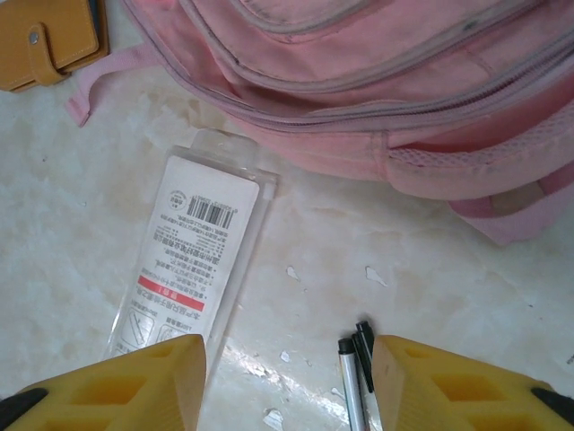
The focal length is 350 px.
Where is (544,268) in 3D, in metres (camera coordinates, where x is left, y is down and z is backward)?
(-0.146, 0.027, -0.197)

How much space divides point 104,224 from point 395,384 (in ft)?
0.852

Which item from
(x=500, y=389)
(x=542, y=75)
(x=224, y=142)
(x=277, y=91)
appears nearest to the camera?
(x=500, y=389)

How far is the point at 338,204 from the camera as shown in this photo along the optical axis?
0.750ft

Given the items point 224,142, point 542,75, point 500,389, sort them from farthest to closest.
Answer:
point 224,142 → point 542,75 → point 500,389

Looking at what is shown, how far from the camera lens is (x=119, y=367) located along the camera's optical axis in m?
0.071

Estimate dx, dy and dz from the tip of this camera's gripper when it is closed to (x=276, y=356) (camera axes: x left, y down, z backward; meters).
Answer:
(0.008, 0.055, -0.139)

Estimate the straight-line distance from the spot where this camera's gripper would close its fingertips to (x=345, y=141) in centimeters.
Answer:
11.2

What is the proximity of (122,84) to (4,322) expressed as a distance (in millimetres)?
222

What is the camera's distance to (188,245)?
24.4 centimetres

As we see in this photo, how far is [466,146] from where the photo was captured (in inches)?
6.48

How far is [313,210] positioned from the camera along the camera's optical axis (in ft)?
0.762

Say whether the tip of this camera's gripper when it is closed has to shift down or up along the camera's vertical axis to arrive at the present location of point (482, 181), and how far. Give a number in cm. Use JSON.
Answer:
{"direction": "up", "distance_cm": 5.2}

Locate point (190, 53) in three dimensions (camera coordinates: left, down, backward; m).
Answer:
(0.059, -0.101, -0.213)

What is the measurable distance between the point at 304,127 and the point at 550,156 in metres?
0.107

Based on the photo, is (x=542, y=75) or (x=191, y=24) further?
(x=191, y=24)

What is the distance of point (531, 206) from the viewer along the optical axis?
192 mm

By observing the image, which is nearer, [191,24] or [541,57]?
[541,57]

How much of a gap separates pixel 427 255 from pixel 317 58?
13.0 centimetres

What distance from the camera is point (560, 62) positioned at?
150 mm

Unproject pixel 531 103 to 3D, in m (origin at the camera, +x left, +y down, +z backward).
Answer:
(-0.109, -0.052, -0.156)

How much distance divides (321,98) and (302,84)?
0.042ft

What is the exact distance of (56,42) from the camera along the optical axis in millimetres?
276

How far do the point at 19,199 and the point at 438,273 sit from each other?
335 millimetres

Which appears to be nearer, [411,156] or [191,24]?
[411,156]

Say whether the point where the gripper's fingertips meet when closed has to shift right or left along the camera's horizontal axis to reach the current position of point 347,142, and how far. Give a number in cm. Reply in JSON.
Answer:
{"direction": "right", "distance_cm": 2.9}

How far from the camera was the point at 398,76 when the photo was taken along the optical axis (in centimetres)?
17.2
